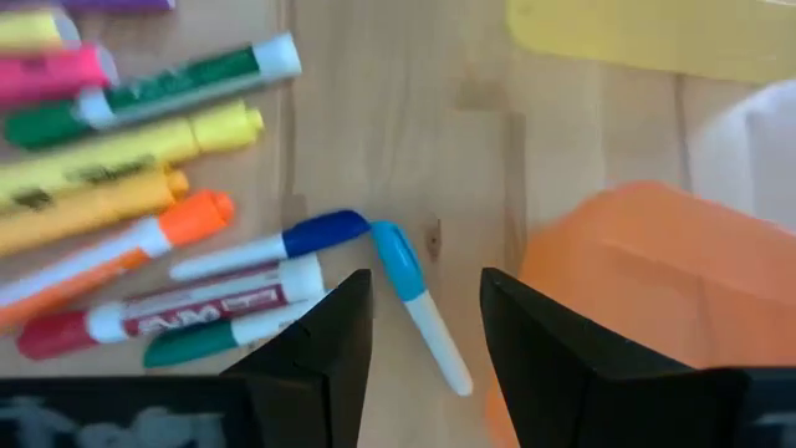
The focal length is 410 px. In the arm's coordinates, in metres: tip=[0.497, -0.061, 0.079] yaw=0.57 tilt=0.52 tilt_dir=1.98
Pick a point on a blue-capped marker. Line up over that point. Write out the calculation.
Blue-capped marker: pixel (396, 253)
Spot straight below the gripper: (405, 290)
Gap right in the picture ≈ -0.004 m
Gap up in the picture ≈ 0.016 m
Picture right, in the arm's axes = (cos(yaw), sin(yaw)) = (cos(0.57), sin(0.57)) = (0.842, 0.540)
Picture up, in the arm's axes = (-sin(yaw), cos(yaw)) = (-0.540, 0.842)
Move = gap right * picture right + gap up * picture up = -0.004 * (0.842, 0.540) + 0.016 * (-0.540, 0.842) = (-0.012, 0.011) m
Target = tip + move = (0.497, -0.061) + (-0.012, 0.011) = (0.485, -0.050) m
Length of the move = sqrt((-0.012)^2 + 0.011^2) = 0.016 m
Lined up before the move (within 0.02 m)? 0.016 < 0.02, so yes
